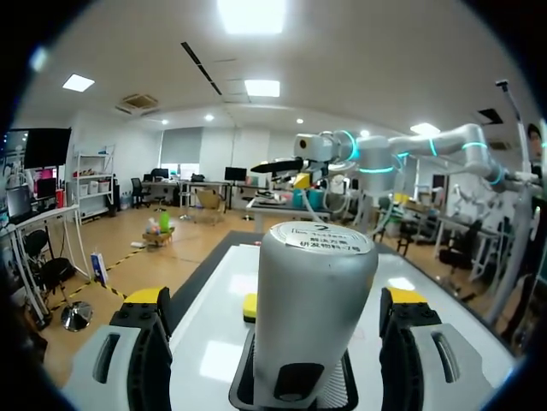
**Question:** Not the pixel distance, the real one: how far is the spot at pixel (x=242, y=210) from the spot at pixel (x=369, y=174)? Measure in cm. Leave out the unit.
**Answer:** 487

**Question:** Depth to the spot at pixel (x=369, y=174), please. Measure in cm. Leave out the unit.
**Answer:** 45

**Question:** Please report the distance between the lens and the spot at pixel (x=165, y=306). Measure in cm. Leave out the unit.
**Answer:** 7

